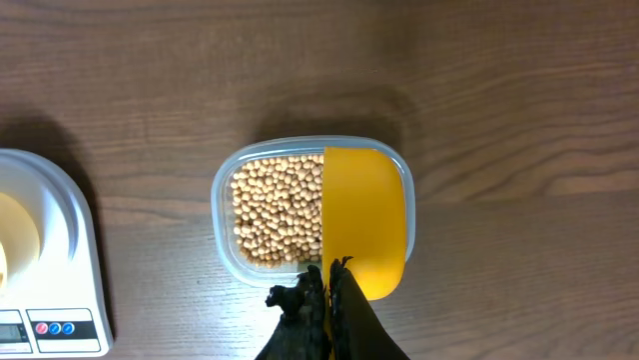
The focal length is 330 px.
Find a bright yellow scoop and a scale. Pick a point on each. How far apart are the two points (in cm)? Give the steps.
Bright yellow scoop: pixel (362, 190), depth ≈ 11.9 cm
Scale: pixel (54, 323), depth ≈ 33.3 cm
Offset in the image plane ≈ 32.4 cm
Depth offset = 33.3 − 11.9 = 21.4 cm
Total distance = √(offset in the image plane² + depth offset²) = √(32.4² + 21.4²) = 38.8 cm
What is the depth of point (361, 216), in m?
0.116
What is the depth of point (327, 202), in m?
0.117
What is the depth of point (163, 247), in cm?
34.0
